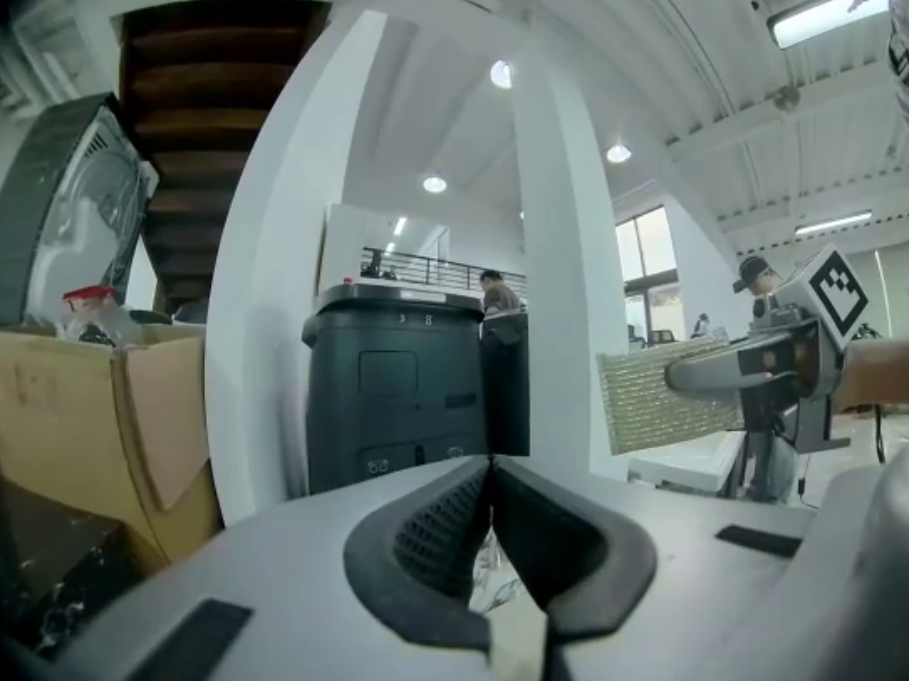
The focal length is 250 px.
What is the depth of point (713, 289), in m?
4.119
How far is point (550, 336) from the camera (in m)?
0.765
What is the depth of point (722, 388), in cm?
15.7
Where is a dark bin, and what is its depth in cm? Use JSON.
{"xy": [394, 401], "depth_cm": 67.4}
